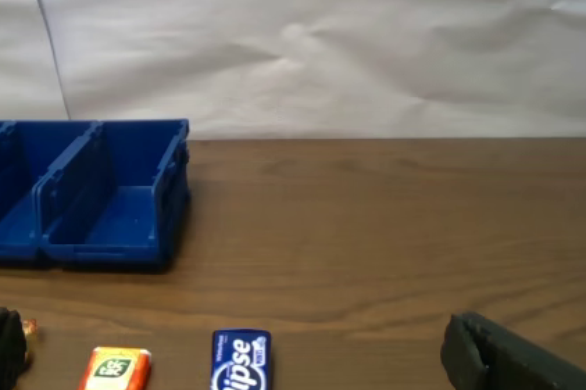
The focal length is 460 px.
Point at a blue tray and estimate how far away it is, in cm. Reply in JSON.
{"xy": [13, 190], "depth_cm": 48.5}
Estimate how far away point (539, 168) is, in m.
0.529
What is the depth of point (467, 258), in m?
0.390
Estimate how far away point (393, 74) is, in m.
0.566
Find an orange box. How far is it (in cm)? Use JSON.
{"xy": [111, 385], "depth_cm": 27.4}
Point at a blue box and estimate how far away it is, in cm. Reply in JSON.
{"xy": [242, 344], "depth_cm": 28.9}
